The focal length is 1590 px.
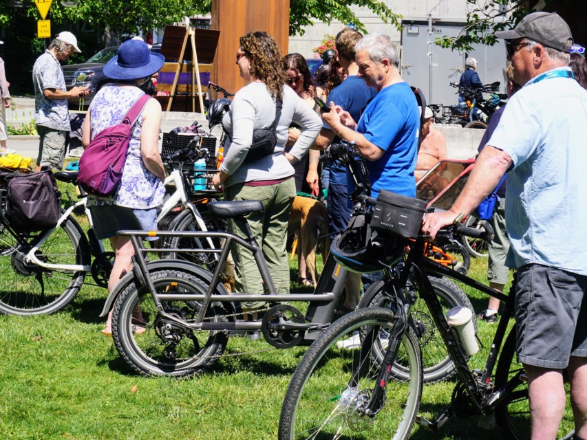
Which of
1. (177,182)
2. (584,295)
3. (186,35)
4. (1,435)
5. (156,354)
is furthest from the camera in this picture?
(186,35)

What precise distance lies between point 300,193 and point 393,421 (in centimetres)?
743

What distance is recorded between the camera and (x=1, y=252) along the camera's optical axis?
1203 cm

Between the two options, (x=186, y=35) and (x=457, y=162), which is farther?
(x=186, y=35)

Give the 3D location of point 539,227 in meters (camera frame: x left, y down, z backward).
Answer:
(-1.01, 0.03, -6.54)

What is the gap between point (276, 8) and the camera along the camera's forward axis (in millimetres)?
22595

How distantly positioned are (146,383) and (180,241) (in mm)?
4059

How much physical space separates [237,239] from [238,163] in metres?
0.83

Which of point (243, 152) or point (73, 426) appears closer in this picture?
point (73, 426)

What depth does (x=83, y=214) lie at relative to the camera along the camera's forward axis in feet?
60.4

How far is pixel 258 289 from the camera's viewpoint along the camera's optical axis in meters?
10.5

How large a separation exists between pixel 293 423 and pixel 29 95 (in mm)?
52768

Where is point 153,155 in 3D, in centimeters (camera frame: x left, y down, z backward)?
(93, -43, -1058)

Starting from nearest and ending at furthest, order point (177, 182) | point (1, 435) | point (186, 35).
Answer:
point (1, 435), point (177, 182), point (186, 35)

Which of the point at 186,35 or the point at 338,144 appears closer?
the point at 338,144

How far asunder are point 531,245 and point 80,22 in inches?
2518

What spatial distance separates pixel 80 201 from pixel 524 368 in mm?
5974

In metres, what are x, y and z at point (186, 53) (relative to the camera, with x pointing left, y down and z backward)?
(1.72, -2.67, -25.48)

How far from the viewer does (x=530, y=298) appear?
6.54 meters

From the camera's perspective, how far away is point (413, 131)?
10012 millimetres

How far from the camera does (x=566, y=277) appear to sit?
21.2ft

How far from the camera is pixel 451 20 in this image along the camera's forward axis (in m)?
56.9

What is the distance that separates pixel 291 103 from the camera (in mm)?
10836
